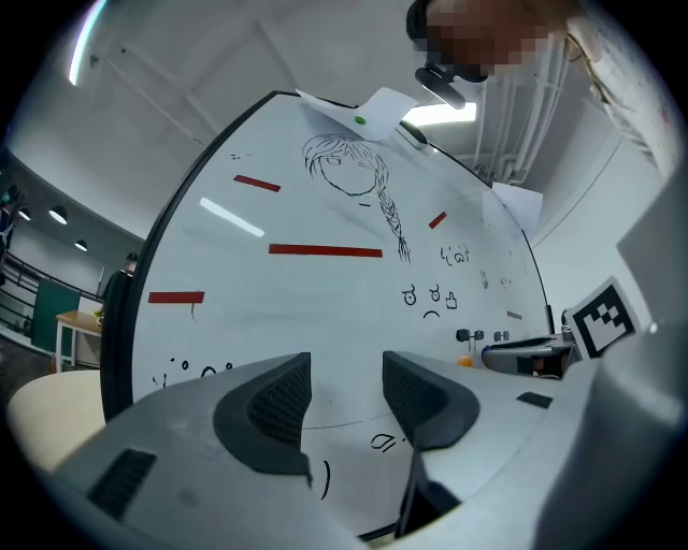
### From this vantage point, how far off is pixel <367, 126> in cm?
32.9 centimetres

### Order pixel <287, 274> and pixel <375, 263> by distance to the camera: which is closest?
Pixel <287, 274>

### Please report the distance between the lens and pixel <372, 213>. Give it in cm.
21.6 centimetres

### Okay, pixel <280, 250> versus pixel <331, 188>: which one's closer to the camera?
Pixel <280, 250>

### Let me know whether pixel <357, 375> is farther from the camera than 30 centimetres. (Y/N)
N

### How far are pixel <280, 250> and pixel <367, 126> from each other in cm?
41.6 centimetres

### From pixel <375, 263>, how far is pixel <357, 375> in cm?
12.1 centimetres

